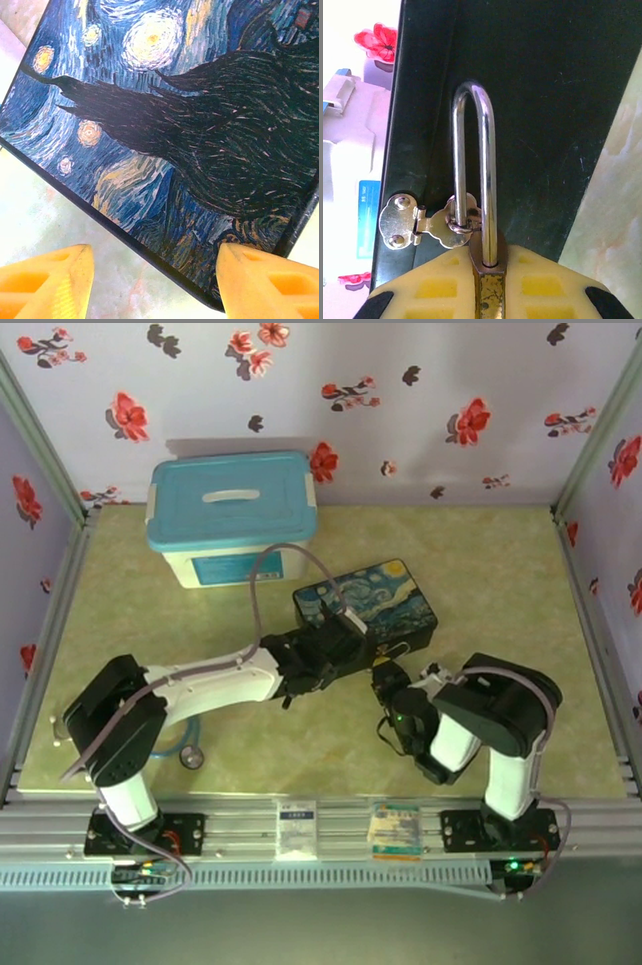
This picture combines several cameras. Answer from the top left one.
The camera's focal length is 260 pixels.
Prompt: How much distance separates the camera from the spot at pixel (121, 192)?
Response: 4.8 in

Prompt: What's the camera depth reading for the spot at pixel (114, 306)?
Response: 7.9 in

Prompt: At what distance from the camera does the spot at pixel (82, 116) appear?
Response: 5.5 in

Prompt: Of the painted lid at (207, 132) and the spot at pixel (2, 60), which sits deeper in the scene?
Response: the spot at pixel (2, 60)

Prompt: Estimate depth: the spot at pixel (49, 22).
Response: 6.4 in

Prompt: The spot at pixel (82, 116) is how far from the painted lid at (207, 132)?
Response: 2.8 in

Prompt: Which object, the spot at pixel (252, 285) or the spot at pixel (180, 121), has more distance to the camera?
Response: the spot at pixel (180, 121)

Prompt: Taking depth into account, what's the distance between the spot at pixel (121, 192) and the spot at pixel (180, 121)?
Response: 1.7 in

